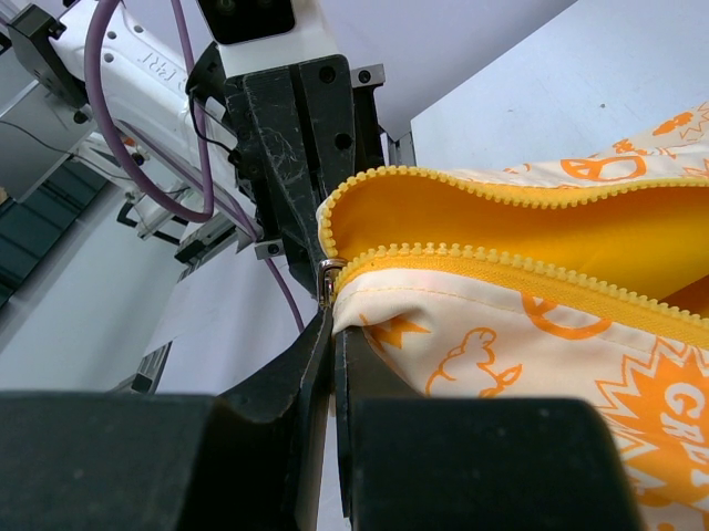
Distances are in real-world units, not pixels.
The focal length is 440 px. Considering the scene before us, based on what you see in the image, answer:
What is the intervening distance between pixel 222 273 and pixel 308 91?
0.710 meters

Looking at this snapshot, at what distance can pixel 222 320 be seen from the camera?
2.363ft

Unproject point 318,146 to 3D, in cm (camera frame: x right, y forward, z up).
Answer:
(-1.6, 19.1, 5.5)

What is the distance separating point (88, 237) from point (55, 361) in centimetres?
74.6

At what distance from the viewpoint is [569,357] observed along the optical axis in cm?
11.9

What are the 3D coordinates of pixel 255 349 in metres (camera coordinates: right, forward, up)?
(-0.134, 0.587, -0.104)

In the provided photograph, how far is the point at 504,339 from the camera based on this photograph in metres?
0.119

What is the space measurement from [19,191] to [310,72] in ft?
3.179

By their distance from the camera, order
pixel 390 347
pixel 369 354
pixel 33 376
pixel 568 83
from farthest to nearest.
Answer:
pixel 33 376 → pixel 568 83 → pixel 390 347 → pixel 369 354

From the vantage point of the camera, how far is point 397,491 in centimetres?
3.0

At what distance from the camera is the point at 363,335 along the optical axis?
119 mm

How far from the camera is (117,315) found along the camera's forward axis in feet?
7.418

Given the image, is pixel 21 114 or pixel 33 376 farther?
pixel 33 376

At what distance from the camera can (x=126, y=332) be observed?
2.244 meters

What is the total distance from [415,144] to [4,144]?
76.3cm

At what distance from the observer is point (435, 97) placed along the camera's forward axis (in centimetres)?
69.5

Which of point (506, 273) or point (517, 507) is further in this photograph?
point (506, 273)
